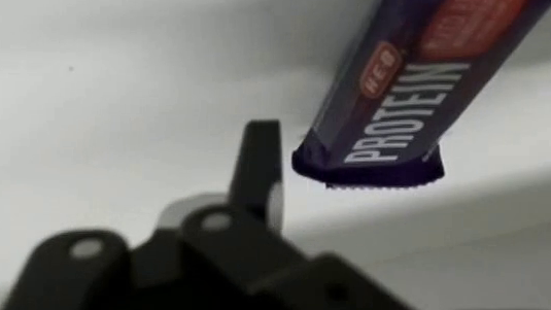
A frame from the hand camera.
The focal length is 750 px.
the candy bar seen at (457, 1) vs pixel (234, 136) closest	The candy bar seen at (457, 1).
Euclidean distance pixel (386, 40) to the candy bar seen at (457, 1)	0.9 inches.
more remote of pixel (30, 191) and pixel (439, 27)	Pixel (30, 191).
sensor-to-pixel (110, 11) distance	6.7 inches.
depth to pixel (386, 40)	7.0 inches.
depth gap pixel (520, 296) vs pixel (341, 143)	6.0 inches.
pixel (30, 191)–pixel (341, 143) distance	4.1 inches.
